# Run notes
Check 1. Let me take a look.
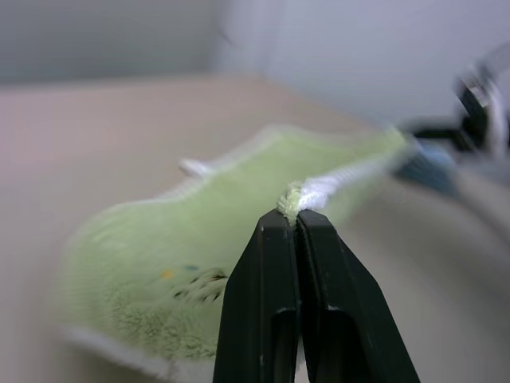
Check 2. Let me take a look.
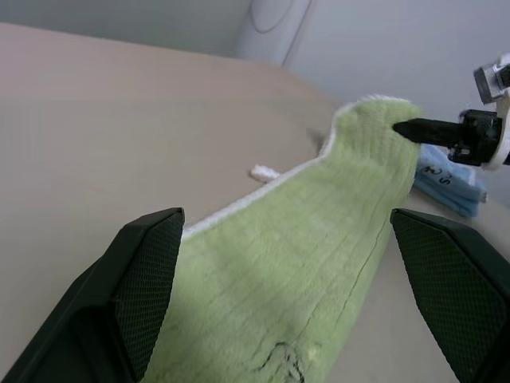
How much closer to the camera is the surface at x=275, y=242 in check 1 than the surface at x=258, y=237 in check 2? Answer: 16.1 centimeters
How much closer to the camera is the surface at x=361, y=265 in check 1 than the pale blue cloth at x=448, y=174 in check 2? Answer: 39.9 centimeters
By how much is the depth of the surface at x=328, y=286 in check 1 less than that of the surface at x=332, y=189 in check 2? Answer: 26.8 centimeters
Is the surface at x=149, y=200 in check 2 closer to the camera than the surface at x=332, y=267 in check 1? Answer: no
